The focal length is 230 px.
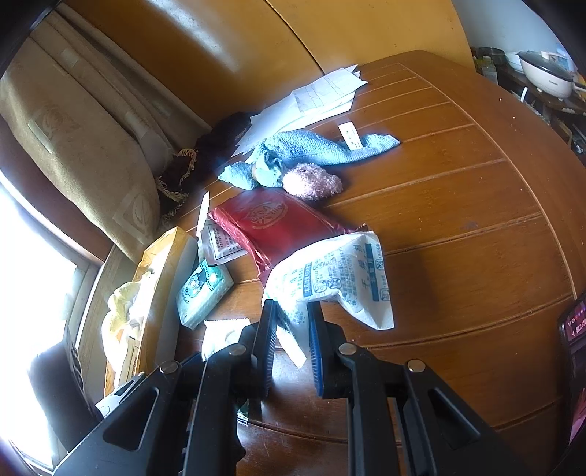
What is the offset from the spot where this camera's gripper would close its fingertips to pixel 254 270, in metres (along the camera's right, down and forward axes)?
(-0.038, -0.012, 0.091)

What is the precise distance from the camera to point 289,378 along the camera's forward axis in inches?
5.52

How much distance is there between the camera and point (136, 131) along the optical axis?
411mm

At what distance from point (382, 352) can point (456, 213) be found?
0.369 ft

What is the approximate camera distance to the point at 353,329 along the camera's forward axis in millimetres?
137

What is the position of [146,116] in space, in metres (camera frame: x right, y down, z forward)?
(-0.394, -0.353, 0.439)

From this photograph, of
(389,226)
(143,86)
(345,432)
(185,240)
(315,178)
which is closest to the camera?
(345,432)

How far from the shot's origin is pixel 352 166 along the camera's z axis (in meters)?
0.223

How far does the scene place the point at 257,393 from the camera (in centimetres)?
6.4

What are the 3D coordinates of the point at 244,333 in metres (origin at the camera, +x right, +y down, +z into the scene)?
(-0.021, 0.038, 0.091)

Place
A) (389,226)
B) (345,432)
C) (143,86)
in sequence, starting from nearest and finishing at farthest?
(345,432)
(389,226)
(143,86)

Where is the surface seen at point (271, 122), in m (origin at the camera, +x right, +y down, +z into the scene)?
(-0.047, -0.279, 0.452)

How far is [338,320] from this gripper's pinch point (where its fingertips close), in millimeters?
38

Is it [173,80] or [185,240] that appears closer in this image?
[185,240]

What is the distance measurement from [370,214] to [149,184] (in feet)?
1.640

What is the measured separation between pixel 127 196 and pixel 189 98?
1.287ft

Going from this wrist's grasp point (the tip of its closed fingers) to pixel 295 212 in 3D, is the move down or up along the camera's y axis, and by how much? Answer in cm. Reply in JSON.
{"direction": "up", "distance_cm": 6.5}

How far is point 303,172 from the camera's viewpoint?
21.2cm

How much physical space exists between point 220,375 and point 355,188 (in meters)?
0.191

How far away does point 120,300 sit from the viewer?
0.263 m

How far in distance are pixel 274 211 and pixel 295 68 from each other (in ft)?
1.690

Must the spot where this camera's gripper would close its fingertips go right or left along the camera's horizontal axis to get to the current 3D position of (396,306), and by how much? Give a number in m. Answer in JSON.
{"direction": "right", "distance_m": 0.065}

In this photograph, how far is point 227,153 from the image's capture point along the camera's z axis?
50.6cm

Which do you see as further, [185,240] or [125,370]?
[185,240]

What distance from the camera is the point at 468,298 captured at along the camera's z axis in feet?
0.338

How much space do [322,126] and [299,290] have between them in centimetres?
29.2
